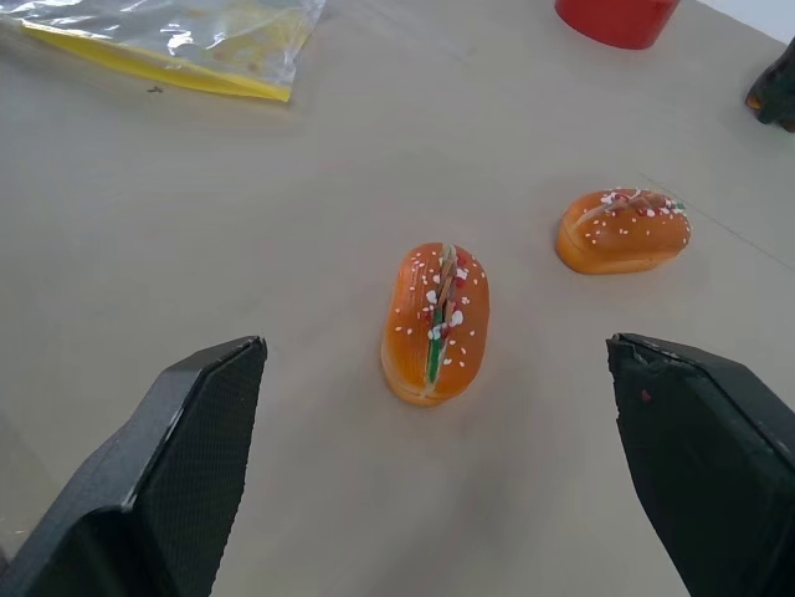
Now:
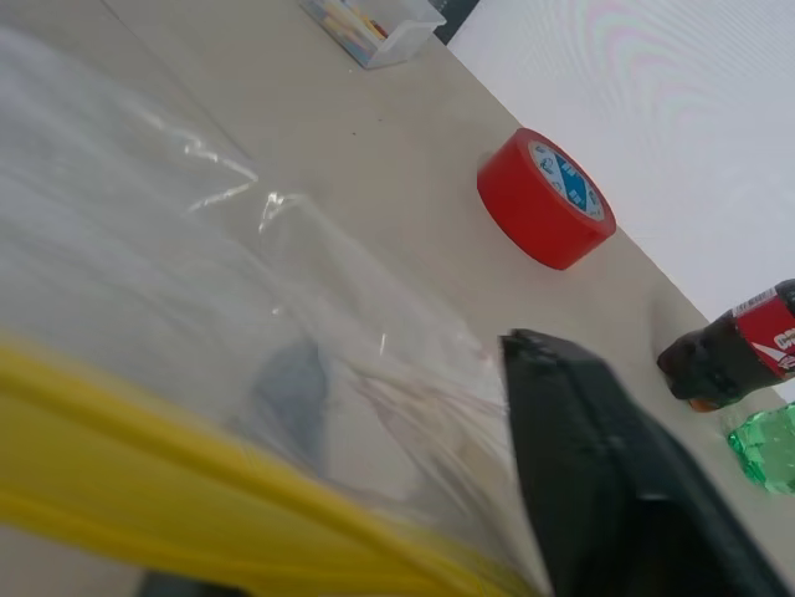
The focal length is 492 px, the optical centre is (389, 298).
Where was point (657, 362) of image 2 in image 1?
[745, 101]
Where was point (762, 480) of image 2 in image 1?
out of view
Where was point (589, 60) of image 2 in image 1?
out of view
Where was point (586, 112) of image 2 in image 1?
out of view
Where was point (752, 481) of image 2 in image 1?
out of view
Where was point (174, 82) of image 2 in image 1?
out of view
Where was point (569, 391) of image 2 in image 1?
on the gripper
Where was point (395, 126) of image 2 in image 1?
out of view
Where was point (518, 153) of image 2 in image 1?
out of view
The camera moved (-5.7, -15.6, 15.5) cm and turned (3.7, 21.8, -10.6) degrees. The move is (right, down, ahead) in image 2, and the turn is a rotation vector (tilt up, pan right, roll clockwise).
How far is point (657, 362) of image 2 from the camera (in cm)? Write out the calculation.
In image 1: (745, 101)
Lens distortion: small
With the camera's turn undone = (745, 101) rotated by (-3.7, -21.8, 10.6) degrees = (530, 207)
Parallax in y = 207 - 362 = -155 px
Pixels from centre = 207 - 298 = -91 px
Depth = (focal length · move down - pixels from centre · move ahead) / parallax = (492 · (-15.6) - (-91) · 15.5) / (-155) = (-7675.2 - (-1410.5)) / (-155) = -6264.7 / (-155) = 40.4 cm
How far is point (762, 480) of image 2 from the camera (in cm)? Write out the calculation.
In image 1: out of view, so can't triangulate
Depth by eye ≈ 37.1 cm
